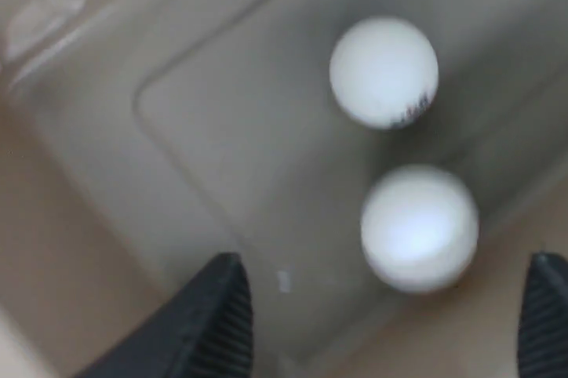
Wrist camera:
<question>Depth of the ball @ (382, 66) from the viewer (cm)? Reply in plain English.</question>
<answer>The ball @ (382, 66) lies at roughly 24.7 centimeters from the camera.</answer>
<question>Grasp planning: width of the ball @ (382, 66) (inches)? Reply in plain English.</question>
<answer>From the image, the width of the ball @ (382, 66) is estimated at 1.5 inches.</answer>
